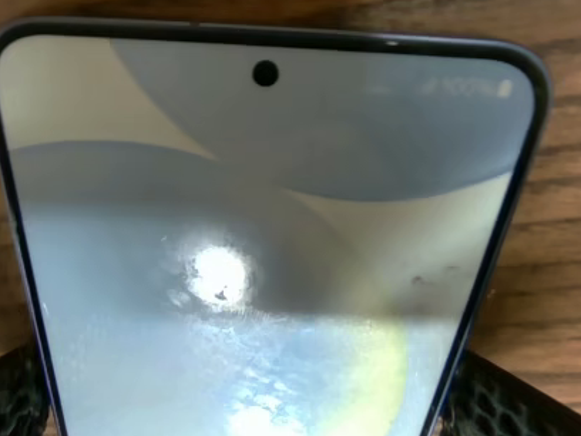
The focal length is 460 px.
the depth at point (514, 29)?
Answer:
around 6.6 centimeters
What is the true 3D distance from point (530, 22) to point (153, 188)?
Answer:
around 5.8 centimeters
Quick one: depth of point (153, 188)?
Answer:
around 6.9 centimeters
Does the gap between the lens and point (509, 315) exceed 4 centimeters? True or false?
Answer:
true
